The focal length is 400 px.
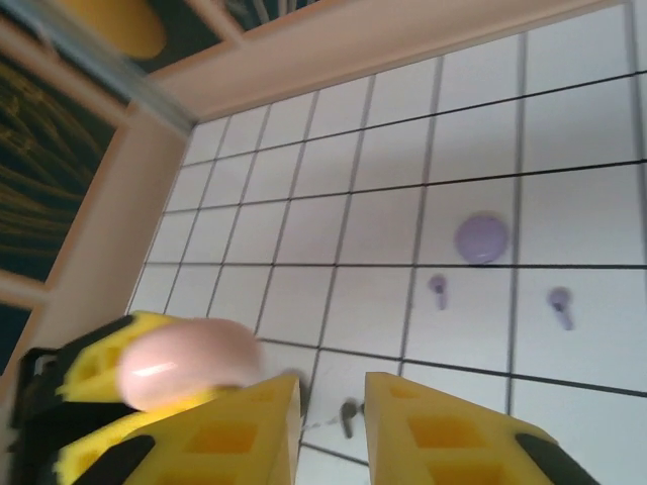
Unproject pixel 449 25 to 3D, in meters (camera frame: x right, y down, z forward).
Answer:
(0.165, -0.290, 0.519)

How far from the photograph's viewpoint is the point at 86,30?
2.198 ft

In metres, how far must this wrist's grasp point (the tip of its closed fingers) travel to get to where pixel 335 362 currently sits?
0.354

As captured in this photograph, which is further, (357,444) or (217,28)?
(217,28)

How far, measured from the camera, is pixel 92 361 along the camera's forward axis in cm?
15.7

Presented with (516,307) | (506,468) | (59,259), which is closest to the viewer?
(506,468)

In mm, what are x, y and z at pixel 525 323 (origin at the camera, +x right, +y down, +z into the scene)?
(179, 68, 351)

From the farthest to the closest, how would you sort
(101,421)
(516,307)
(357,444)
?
(357,444) → (516,307) → (101,421)

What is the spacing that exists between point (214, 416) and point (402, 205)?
421mm

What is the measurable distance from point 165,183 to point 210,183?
0.582 ft

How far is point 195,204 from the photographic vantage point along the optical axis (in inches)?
27.49

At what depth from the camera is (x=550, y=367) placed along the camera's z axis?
328mm

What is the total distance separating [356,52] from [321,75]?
0.074 m

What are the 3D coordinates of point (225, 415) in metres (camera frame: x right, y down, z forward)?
(-0.017, 0.030, 0.071)

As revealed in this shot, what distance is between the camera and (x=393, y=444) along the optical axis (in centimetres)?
6.2

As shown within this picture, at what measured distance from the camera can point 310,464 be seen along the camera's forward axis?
404mm

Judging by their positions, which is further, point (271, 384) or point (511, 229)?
point (511, 229)

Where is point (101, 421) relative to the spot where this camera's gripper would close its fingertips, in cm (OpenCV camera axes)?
(-9.2, 3.6, 6.7)

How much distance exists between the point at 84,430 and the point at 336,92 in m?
0.563

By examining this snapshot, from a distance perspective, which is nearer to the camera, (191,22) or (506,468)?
(506,468)

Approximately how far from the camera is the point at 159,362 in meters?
0.128

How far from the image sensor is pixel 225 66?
687 mm

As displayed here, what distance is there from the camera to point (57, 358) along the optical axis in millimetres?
168

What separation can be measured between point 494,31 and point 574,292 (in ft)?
1.145

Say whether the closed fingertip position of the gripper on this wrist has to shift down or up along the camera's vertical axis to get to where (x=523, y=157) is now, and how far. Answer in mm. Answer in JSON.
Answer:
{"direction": "up", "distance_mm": 128}

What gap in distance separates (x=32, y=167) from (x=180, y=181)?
0.754 feet

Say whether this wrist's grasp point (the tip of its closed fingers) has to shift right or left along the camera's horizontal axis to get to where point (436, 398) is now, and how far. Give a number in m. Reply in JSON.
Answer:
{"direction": "right", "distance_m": 0.019}
